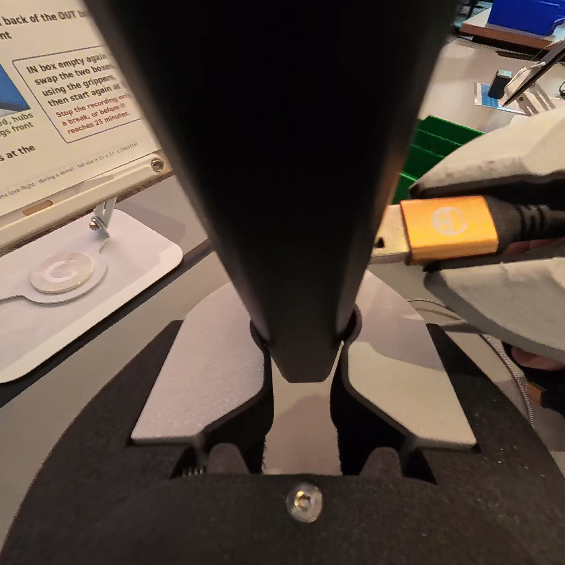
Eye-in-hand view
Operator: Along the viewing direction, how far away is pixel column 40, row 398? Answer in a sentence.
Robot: Pixel column 40, row 398 is at a depth of 29.4cm.
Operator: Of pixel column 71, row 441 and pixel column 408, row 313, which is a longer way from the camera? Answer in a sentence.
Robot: Measured from the camera, the farther of pixel column 71, row 441 and pixel column 408, row 313 is pixel column 408, row 313.
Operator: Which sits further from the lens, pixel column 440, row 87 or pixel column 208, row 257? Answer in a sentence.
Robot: Measured from the camera, the farther of pixel column 208, row 257 and pixel column 440, row 87 is pixel column 440, row 87.
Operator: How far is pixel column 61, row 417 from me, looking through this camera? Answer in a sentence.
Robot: Pixel column 61, row 417 appears at a camera distance of 28.3cm.
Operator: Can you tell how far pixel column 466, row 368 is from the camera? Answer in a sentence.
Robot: The distance from the camera to pixel column 466, row 368 comes out to 7.4cm.
